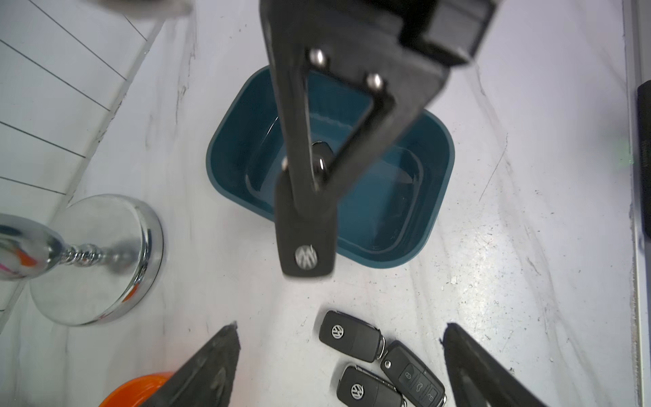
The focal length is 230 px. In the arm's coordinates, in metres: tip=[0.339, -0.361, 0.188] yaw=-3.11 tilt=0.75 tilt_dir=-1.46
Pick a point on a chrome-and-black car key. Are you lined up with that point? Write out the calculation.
Chrome-and-black car key: pixel (362, 390)
Spot straight below the gripper: (345, 294)
Error right in the image ≈ 0.015 m
Error up in the image ≈ -0.082 m
Image right, in the arm's axes = (cos(yaw), sin(yaw)) = (cos(-3.11), sin(-3.11)) = (-1.000, -0.032)
Image up, in the arm's axes = (-sin(yaw), cos(yaw)) = (0.032, -1.000)
Move = error right × image right + error up × image up = 0.015 × (-1.000, -0.032) + (-0.082) × (0.032, -1.000) = (-0.018, 0.082) m
Target = tip + move = (0.339, -0.361) + (-0.018, 0.082) = (0.321, -0.279) m
Length of the move = √((-0.018)² + 0.082²) = 0.084 m
Lined up (within 0.02 m)? 0.084 ≥ 0.02, so no
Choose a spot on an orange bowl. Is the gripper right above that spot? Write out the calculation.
Orange bowl: pixel (136, 390)
Spot straight below the gripper: (345, 294)
Error right in the image ≈ -0.202 m
Error up in the image ≈ -0.080 m
Image right, in the arm's axes = (cos(yaw), sin(yaw)) = (cos(-3.11), sin(-3.11)) = (-1.000, -0.032)
Image up, in the arm's axes = (-sin(yaw), cos(yaw)) = (0.032, -1.000)
Move = error right × image right + error up × image up = -0.202 × (-1.000, -0.032) + (-0.080) × (0.032, -1.000) = (0.199, 0.086) m
Target = tip + move = (0.339, -0.361) + (0.199, 0.086) = (0.538, -0.275) m
Length of the move = √(0.199² + 0.086²) = 0.217 m
Lined up (within 0.02 m)? 0.217 ≥ 0.02, so no
